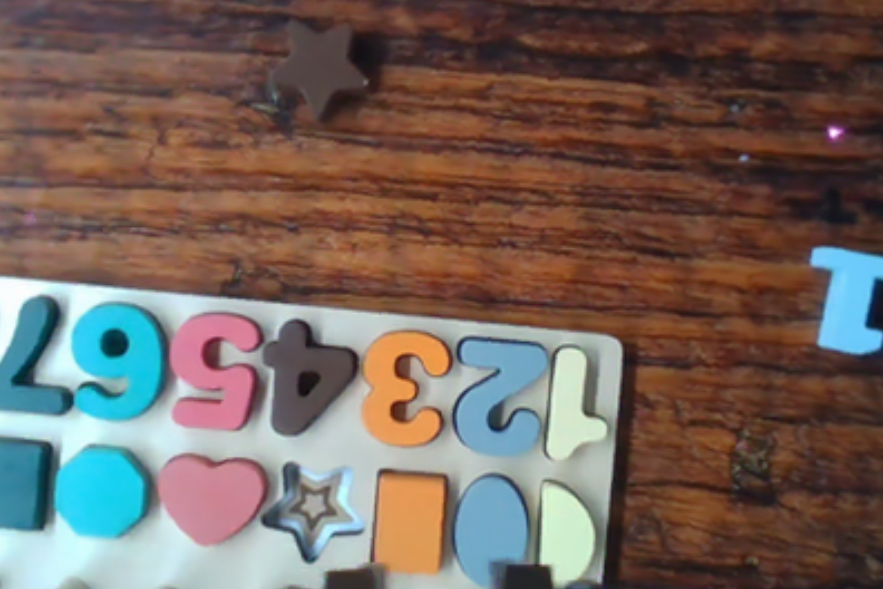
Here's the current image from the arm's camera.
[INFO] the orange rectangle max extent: 4.0cm
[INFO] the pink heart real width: 4.0cm
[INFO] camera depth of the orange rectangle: 41.2cm
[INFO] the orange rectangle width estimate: 2.8cm
